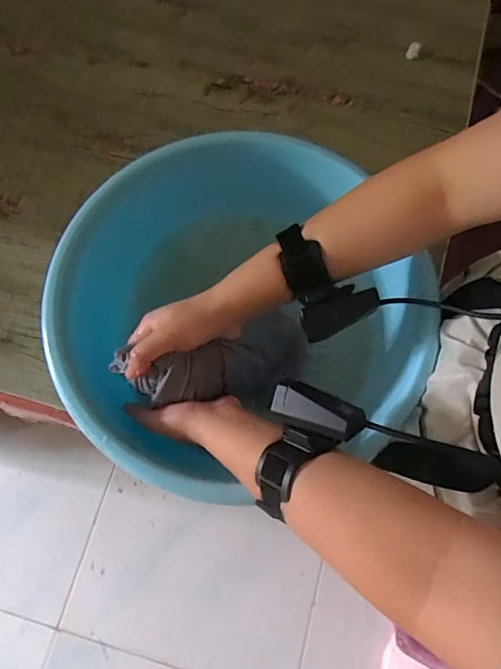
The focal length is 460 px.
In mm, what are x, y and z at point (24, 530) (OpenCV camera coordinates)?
(-646, 563, 1312)

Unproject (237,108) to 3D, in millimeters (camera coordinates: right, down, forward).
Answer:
(-22, -365, 741)

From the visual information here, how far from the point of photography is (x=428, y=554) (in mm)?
264

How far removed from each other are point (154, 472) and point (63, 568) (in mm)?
1111

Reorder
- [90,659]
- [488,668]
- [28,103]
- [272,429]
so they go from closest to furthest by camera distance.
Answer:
[488,668], [272,429], [28,103], [90,659]

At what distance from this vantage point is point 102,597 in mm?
1241

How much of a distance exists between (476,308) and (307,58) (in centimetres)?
60.1

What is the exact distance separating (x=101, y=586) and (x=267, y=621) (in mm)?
460

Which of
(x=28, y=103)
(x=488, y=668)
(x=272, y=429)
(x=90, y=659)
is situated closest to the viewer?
(x=488, y=668)

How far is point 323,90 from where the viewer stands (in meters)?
0.769

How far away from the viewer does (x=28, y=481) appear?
53.12 inches

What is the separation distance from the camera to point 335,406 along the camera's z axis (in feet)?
1.163

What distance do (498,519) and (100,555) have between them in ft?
3.890

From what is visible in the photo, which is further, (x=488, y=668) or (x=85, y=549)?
(x=85, y=549)

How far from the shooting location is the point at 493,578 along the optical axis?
235mm

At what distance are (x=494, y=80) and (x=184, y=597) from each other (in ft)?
6.056

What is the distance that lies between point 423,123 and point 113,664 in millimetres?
1453

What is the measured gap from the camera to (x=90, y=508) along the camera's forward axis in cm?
131.3

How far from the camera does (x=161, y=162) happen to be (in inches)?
19.28

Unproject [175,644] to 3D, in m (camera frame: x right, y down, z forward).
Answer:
(-0.201, 0.833, 1.231)

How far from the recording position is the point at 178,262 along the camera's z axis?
624 millimetres

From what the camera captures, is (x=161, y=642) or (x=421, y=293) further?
(x=161, y=642)

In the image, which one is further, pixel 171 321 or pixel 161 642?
pixel 161 642
